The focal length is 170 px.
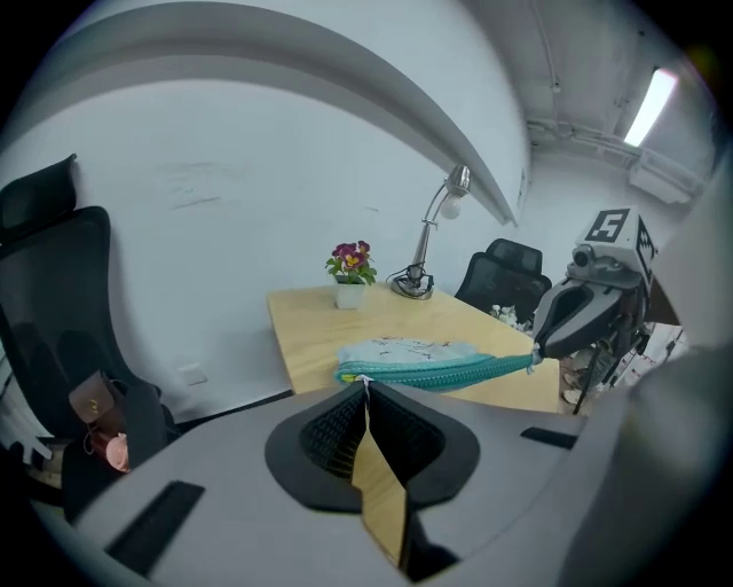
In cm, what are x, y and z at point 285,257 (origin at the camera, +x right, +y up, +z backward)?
(-28.4, 13.5, -57.0)

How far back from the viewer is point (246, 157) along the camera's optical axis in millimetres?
356

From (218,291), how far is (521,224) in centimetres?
368.4

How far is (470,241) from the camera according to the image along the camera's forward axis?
1386 millimetres

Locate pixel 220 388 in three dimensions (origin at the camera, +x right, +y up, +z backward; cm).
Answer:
(-65.2, -41.5, -58.2)

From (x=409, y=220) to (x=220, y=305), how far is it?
0.930m

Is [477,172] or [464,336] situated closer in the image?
[464,336]

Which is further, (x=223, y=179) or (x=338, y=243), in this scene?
(x=338, y=243)

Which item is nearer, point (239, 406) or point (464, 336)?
point (464, 336)

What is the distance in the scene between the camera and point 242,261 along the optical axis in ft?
1.579

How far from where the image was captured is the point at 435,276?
4.061 feet

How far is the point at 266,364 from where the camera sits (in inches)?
27.25

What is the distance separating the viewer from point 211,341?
19.64 inches

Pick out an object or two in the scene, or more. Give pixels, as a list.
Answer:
- pouch [411, 358]

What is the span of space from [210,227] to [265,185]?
0.205m

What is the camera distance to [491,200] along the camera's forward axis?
141.0cm

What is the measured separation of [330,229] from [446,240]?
2.868ft

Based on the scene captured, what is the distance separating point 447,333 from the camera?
0.389 metres
